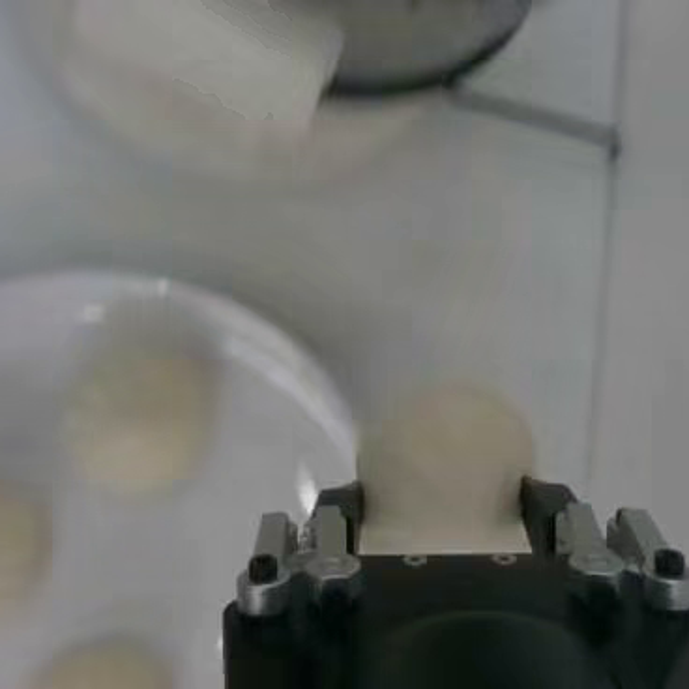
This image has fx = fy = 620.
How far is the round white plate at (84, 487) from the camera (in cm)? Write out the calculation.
Physical size: about 19.5 cm
Endpoints: (84, 274), (84, 641)
Size in the image = 641 - 274 = 367 px
Distance from the camera = focal length * physical size / size in the image = 620 * 19.5 / 367 = 32.9 cm
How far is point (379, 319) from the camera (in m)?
0.417
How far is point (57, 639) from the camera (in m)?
0.320
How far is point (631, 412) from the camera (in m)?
0.476
